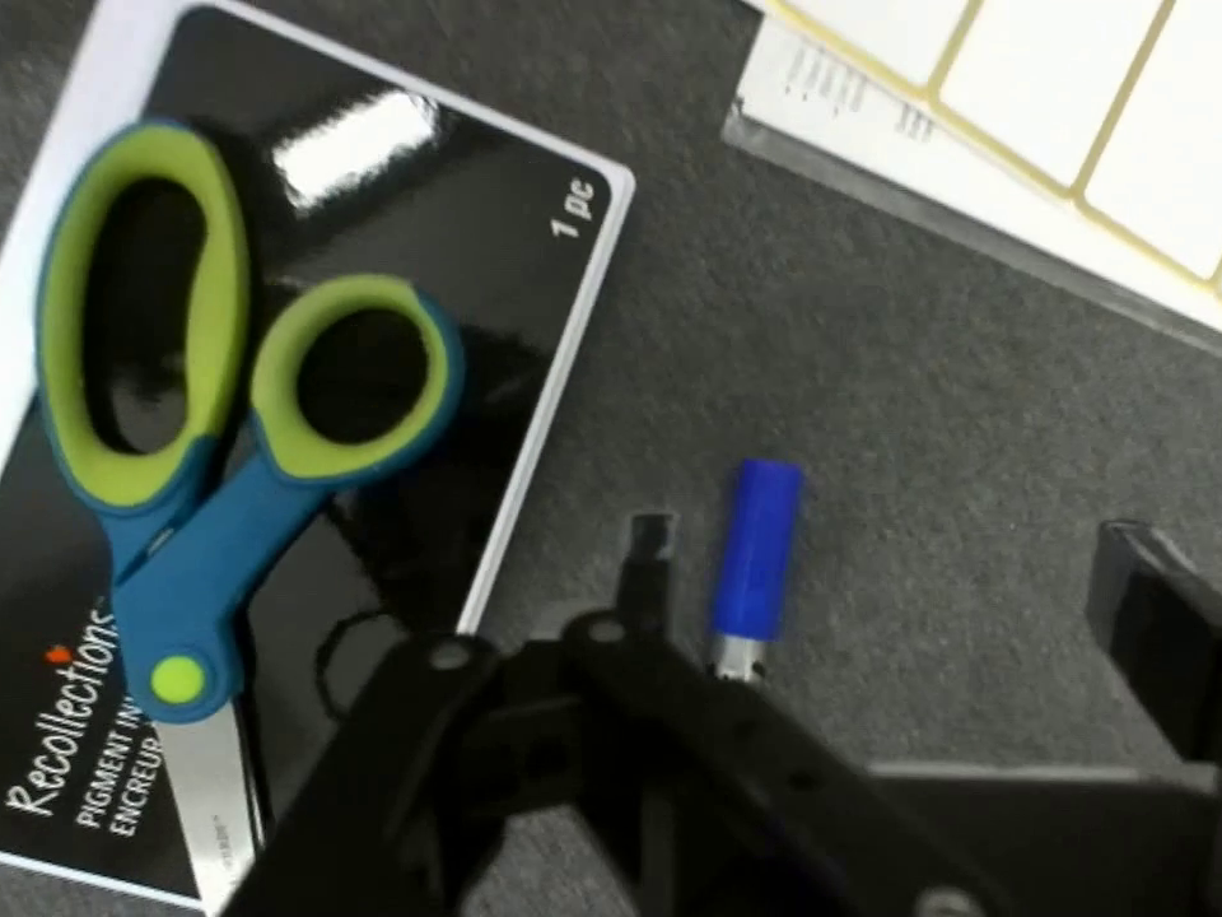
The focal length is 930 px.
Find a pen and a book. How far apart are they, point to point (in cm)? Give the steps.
Pen: at (760, 549), depth ~ 23.7 cm
Book: at (433, 566), depth ~ 21.6 cm
Offset in the image plane ~ 7.7 cm
Depth offset = 23.7 - 21.6 = 2.1 cm
Total distance = sqrt(offset in the image plane**2 + depth offset**2) = sqrt(7.7**2 + 2.1**2) = 8.0 cm
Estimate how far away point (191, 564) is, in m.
0.194
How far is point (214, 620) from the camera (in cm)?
19.5
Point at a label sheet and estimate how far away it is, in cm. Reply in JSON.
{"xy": [1130, 164], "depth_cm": 26.6}
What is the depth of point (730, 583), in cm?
23.9
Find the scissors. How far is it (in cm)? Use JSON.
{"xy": [182, 638], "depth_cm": 19.4}
